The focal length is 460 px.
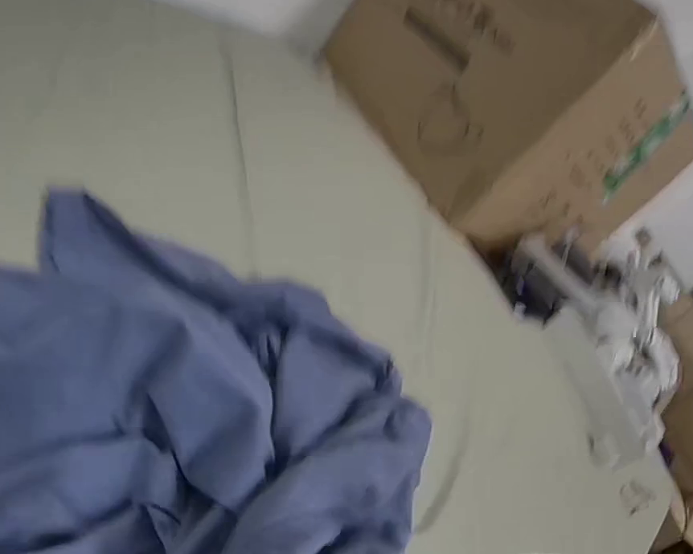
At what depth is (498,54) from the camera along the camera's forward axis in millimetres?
698

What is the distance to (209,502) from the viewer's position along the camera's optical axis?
22.1 centimetres

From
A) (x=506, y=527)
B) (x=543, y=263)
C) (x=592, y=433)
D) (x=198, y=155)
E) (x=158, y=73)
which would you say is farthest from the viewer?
(x=543, y=263)

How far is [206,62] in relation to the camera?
2.107 ft

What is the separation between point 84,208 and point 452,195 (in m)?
0.586

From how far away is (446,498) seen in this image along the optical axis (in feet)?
1.196

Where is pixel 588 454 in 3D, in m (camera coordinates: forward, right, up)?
(0.606, 0.379, -0.248)

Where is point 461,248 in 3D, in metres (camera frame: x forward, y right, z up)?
(0.741, 0.188, 0.049)

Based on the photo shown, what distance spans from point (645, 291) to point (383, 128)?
797 millimetres

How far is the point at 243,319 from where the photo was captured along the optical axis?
1.061 feet

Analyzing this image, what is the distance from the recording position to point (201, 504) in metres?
0.222

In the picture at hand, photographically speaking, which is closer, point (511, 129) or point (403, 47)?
point (511, 129)

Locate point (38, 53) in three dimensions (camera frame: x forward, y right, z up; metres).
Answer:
(0.424, -0.345, 0.287)

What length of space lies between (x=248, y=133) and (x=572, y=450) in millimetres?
609

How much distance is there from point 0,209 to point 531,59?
0.729 meters

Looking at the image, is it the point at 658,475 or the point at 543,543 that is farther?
the point at 658,475

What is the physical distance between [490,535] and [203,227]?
385mm

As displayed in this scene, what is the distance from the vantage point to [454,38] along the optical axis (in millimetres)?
765

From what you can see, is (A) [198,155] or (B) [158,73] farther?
(B) [158,73]

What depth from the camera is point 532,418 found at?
550 mm

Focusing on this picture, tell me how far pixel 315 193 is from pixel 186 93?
21.1 cm

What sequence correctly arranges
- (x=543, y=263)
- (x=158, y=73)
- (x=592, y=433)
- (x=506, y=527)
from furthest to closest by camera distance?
(x=543, y=263) → (x=592, y=433) → (x=158, y=73) → (x=506, y=527)

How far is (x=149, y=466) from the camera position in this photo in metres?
0.220
